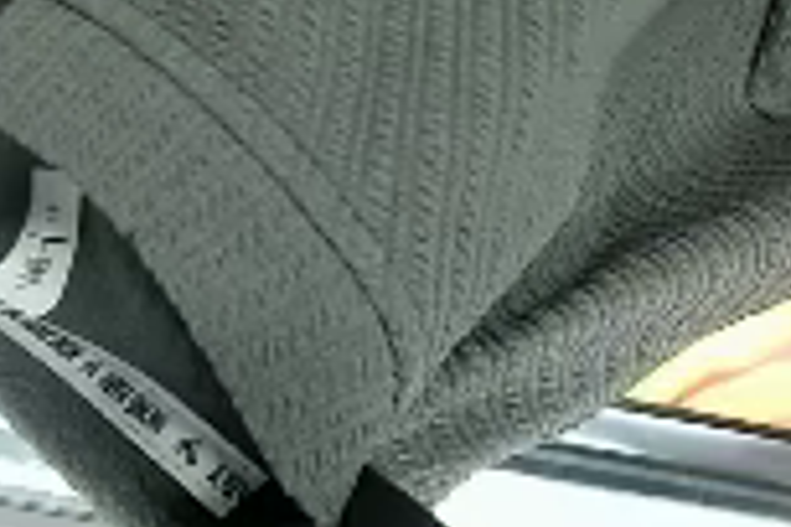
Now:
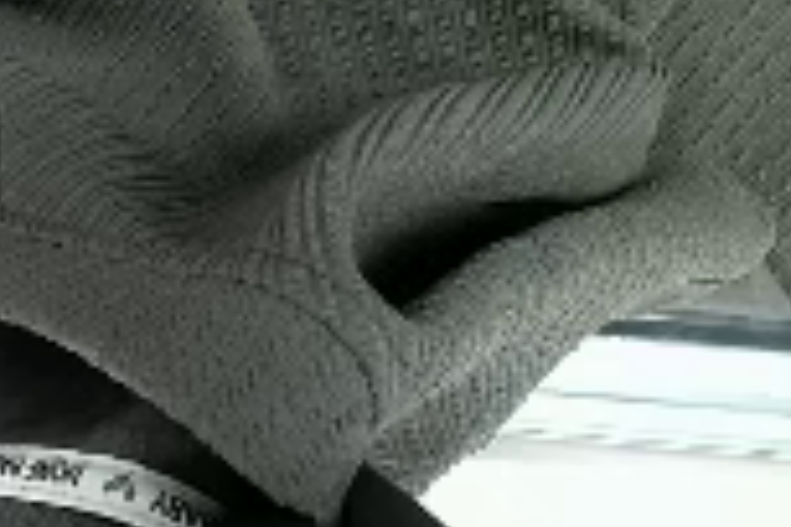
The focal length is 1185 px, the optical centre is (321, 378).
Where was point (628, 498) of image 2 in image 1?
out of view
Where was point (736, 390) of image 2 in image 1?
out of view
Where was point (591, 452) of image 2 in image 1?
out of view
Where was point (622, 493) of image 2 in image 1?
out of view
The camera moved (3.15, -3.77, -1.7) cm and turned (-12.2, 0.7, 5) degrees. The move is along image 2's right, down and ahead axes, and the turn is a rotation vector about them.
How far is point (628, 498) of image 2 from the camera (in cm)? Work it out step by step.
Same point in image 1: out of view, so can't triangulate
Depth ≈ 38.0 cm
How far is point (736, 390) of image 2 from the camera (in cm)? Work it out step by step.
Same point in image 1: out of view, so can't triangulate
Depth ≈ 36.1 cm
